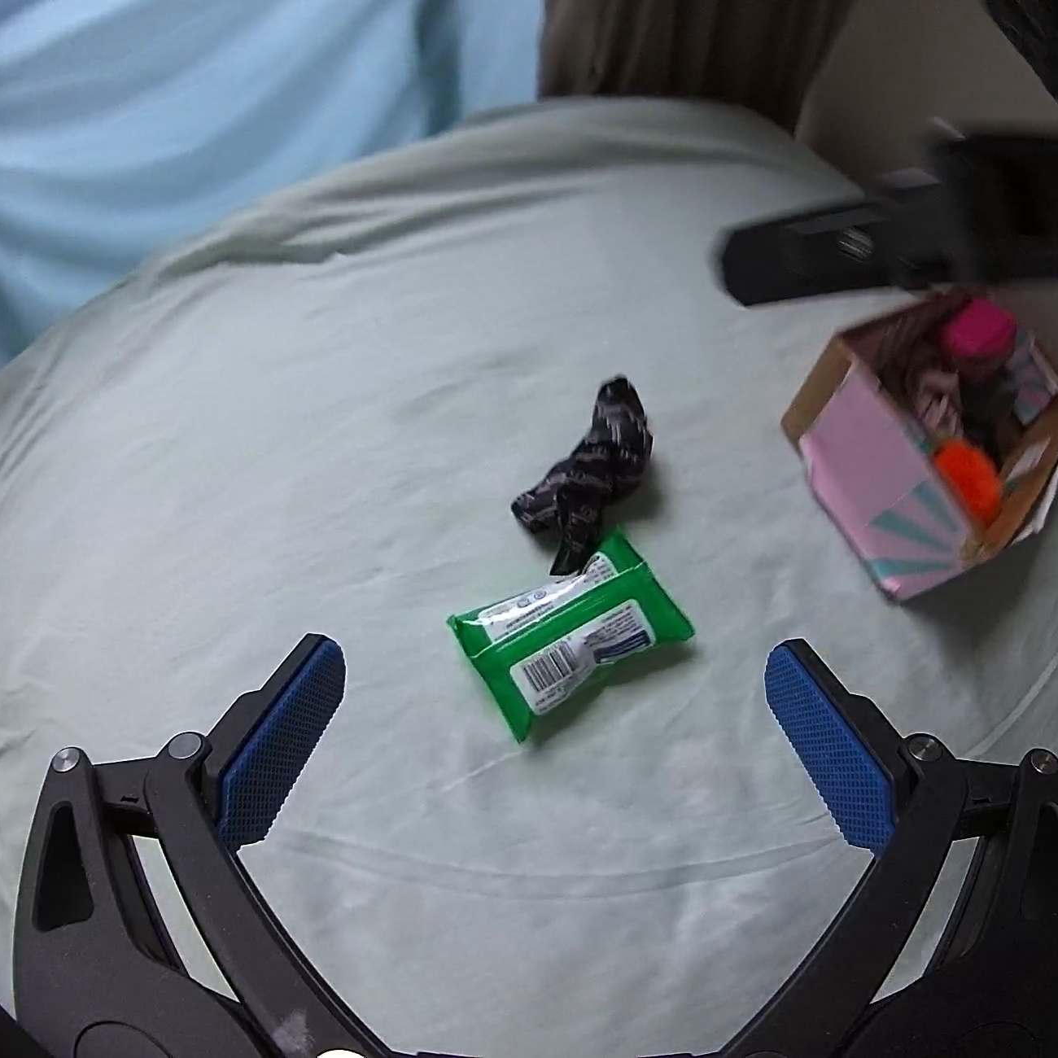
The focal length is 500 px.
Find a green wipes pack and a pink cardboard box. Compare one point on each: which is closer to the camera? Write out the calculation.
Green wipes pack: pixel (540, 644), depth ≈ 23.5 cm
Pink cardboard box: pixel (871, 472), depth ≈ 25.9 cm
Depths: 23.5 < 25.9
Closer to the camera: green wipes pack
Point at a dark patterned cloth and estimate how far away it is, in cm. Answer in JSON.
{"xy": [604, 472], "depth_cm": 27.2}
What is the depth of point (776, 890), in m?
0.192
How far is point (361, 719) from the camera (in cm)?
23.3
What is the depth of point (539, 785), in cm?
22.4
